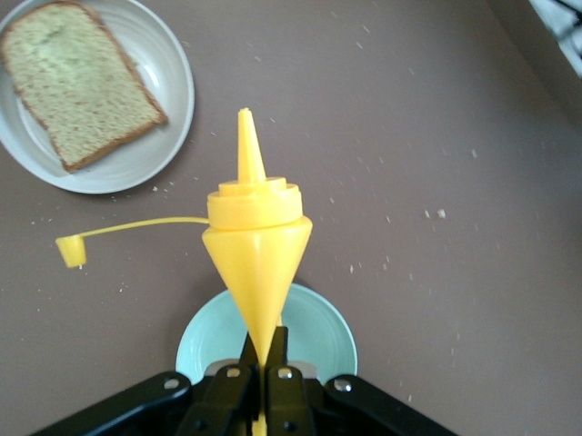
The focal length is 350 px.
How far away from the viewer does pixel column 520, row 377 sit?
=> 43.3 centimetres
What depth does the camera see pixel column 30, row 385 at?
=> 39.1 centimetres
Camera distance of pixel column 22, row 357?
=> 38.8 centimetres
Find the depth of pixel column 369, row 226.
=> 40.3 centimetres
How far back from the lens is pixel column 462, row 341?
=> 42.3 centimetres
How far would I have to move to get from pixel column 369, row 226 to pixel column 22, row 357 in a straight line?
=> 41.5 centimetres
